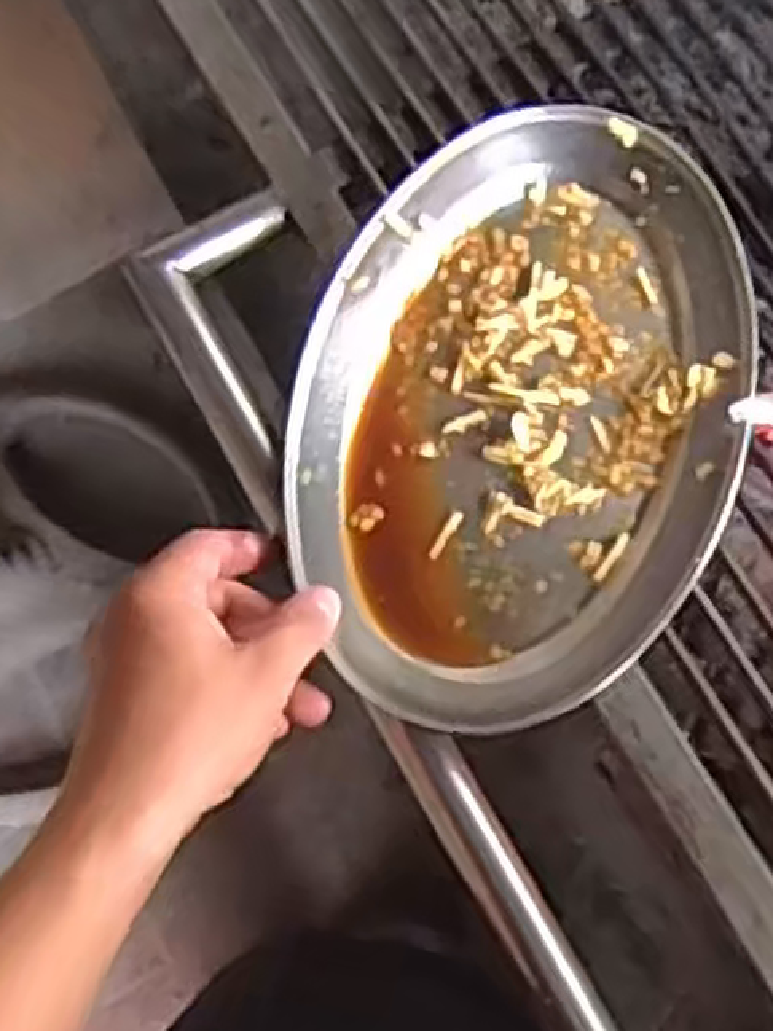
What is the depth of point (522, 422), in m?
0.56
